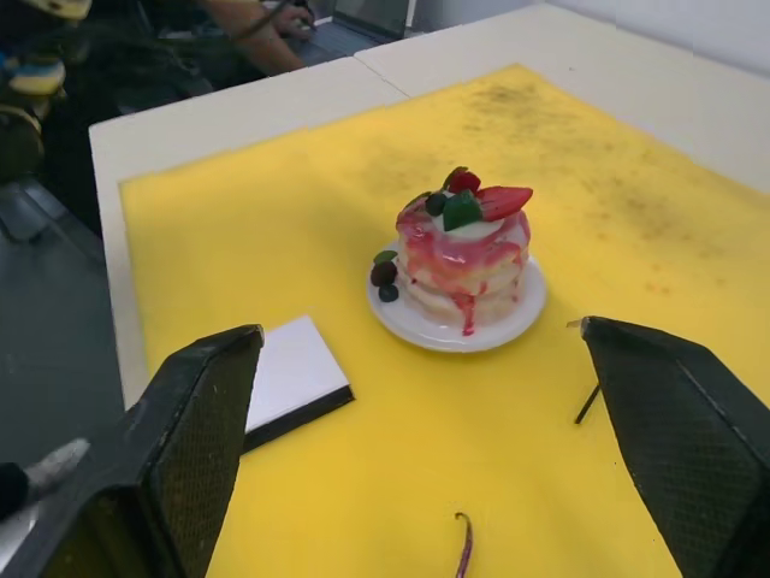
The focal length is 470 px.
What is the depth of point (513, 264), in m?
0.27
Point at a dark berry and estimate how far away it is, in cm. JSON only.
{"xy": [383, 271], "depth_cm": 31.6}
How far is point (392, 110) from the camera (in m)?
0.54
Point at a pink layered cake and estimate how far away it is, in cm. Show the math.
Location: (463, 234)
Edges: (446, 324), (475, 176)
Size in the image = √((475 - 446)² + (324 - 176)²) = 151 px
True size ≈ 9.1 cm
Depth = focal length · true size / size in the image = 470 · 9.1 / 151 = 28.3 cm
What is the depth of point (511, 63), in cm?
64.9
